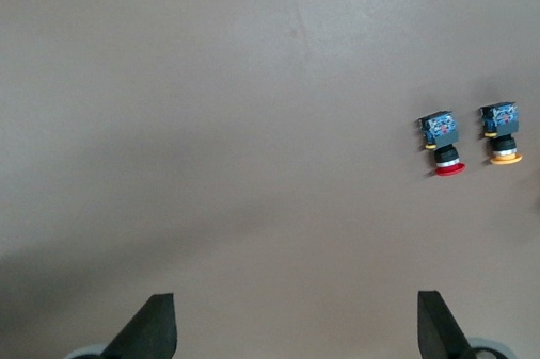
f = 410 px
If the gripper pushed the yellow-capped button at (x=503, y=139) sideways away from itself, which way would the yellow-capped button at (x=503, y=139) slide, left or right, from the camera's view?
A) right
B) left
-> A
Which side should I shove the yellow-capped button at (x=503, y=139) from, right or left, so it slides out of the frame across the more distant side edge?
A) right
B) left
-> A
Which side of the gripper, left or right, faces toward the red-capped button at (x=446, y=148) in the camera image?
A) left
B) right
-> B
